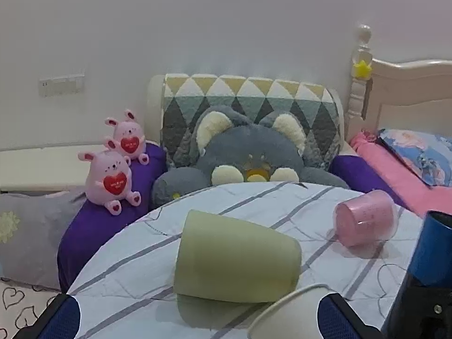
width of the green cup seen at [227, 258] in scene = 71 mm
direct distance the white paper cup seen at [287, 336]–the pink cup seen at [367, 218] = 202 mm
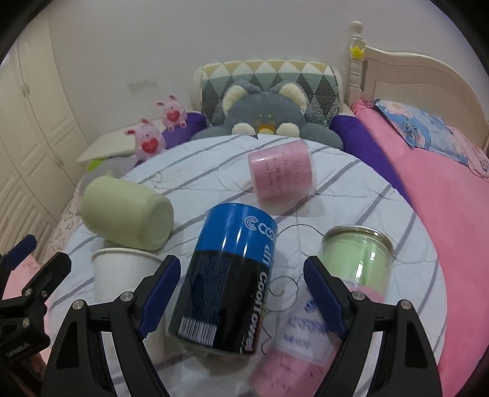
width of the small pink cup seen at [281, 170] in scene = 65 mm
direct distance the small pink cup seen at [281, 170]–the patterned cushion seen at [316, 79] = 785 mm
